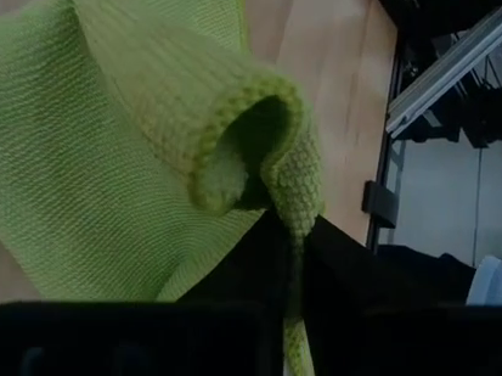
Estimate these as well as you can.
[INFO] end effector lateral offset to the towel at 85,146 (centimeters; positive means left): 8
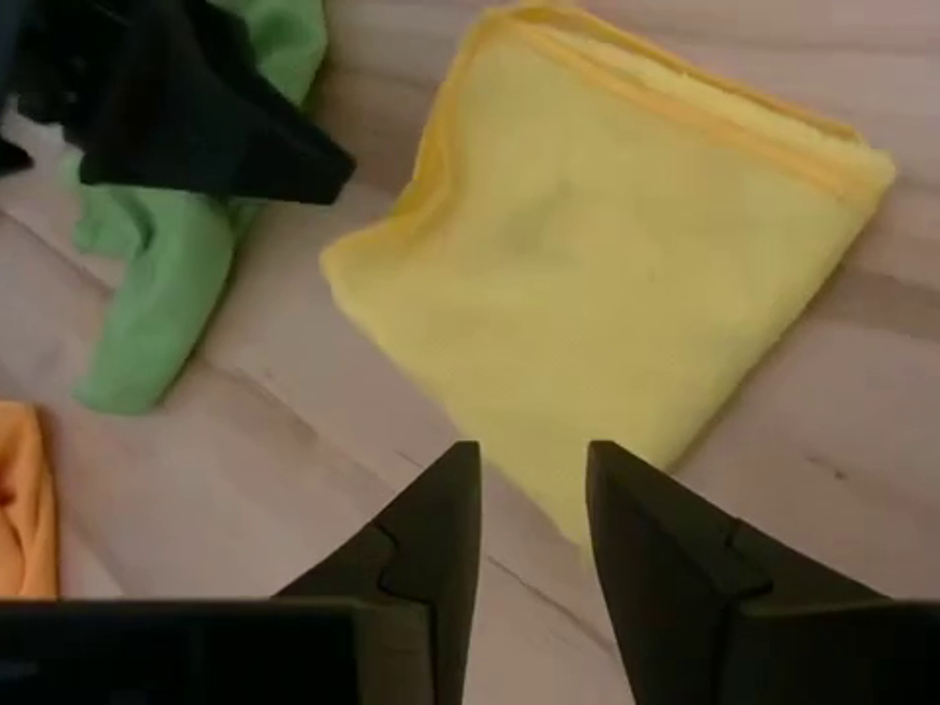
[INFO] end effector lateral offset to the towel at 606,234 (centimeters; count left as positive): -4
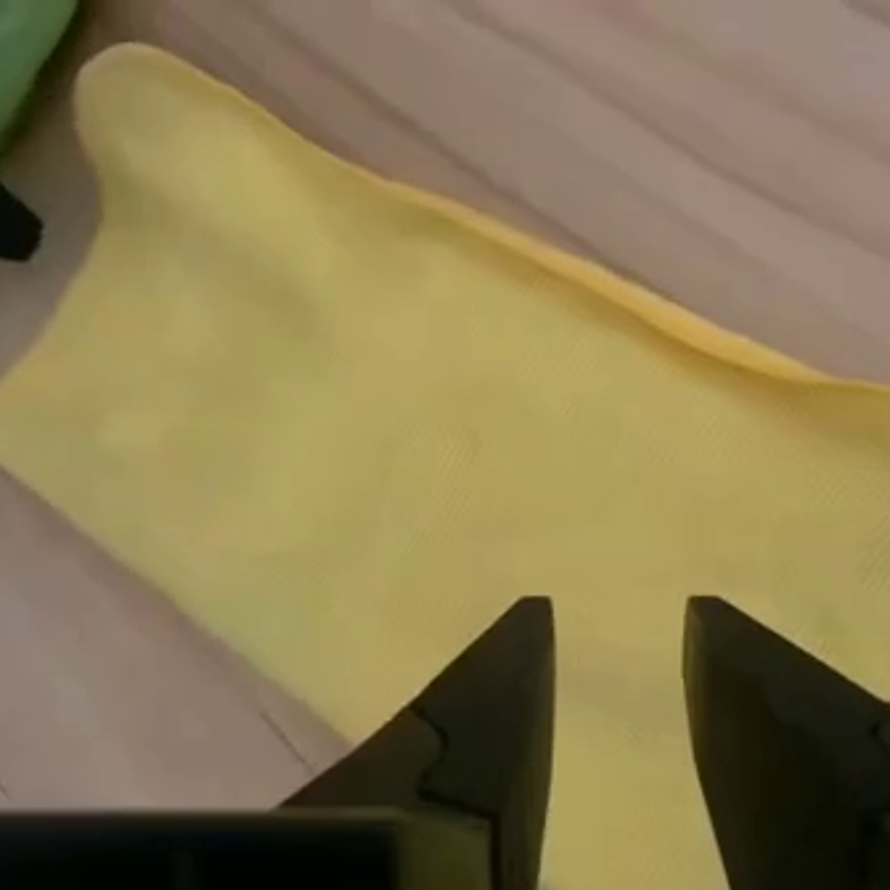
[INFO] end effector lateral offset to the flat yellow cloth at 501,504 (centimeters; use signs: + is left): 2
